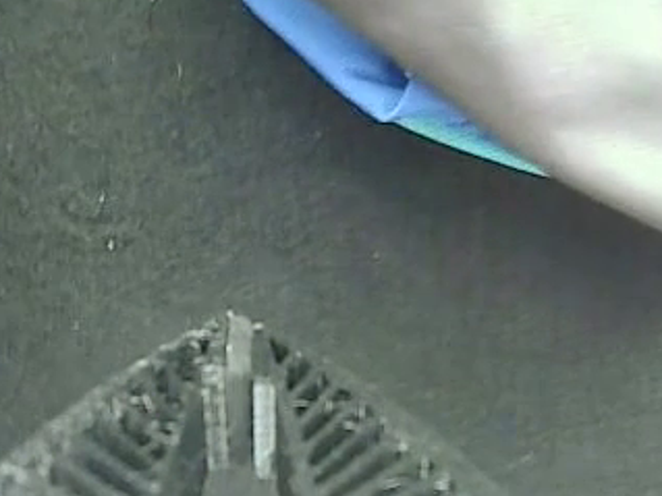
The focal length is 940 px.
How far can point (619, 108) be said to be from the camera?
0.666ft

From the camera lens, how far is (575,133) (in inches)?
7.95

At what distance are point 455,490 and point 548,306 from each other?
0.581 ft

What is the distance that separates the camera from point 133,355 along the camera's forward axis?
0.261m

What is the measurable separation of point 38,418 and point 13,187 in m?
0.068

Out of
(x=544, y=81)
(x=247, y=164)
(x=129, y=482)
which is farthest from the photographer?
(x=247, y=164)

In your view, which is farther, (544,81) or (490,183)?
(490,183)

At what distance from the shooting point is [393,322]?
0.872ft

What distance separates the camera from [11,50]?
231 millimetres

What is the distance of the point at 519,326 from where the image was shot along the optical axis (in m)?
0.270

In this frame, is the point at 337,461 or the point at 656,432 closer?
the point at 337,461

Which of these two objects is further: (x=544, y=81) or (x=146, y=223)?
(x=146, y=223)

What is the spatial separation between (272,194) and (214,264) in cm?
2.5

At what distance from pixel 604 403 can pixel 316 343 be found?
0.086 metres

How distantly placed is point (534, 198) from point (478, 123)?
0.200 feet

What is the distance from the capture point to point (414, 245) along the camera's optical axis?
0.259m

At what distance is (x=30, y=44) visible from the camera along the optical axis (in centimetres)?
23.1

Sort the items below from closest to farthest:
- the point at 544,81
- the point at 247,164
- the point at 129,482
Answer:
the point at 129,482 < the point at 544,81 < the point at 247,164

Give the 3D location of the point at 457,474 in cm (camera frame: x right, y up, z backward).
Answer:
(1.3, -2.4, -10.1)

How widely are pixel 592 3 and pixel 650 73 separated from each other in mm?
21

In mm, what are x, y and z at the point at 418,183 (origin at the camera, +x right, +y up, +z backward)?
(23, 17, -253)

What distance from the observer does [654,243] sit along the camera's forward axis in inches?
10.49

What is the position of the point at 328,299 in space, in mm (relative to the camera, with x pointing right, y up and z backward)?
(-1, -14, -262)
